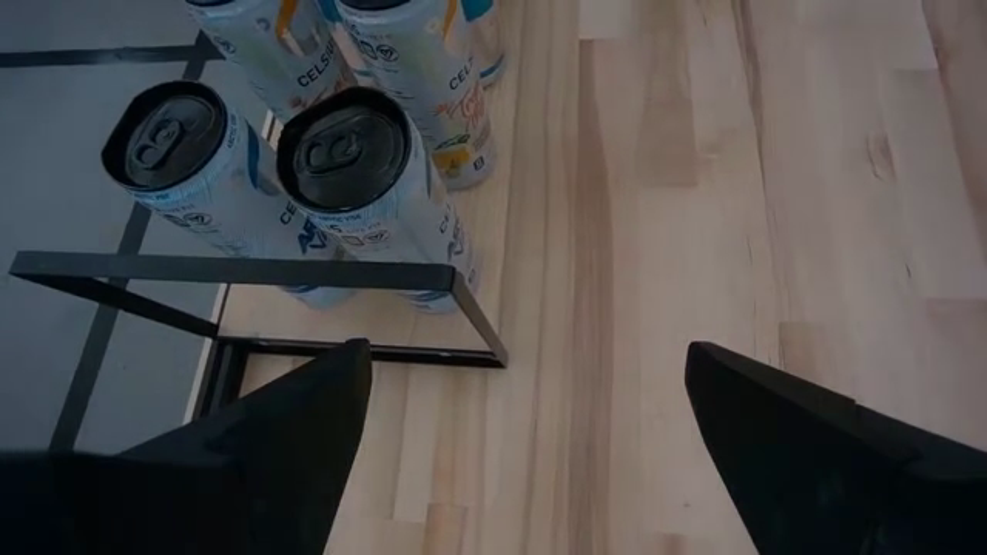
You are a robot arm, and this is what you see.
<question>What left-right shift would put the TCP in line with the slim metal can @ (412, 39) (cm)? Round it. Spell it out.</question>
<answer>left by five centimetres</answer>
<question>if the hand moves 6.5 centimetres straight ahead, does it still fall short of the slim metal can @ (412, 39)
Write 1 for yes and 0 for no.</question>
<answer>1</answer>
<question>Vertically, in the tool's frame, how far is it from the tool tip's line to the slim metal can @ (412, 39) (cm)? Round it. Spell it out.</question>
<answer>up by eight centimetres</answer>
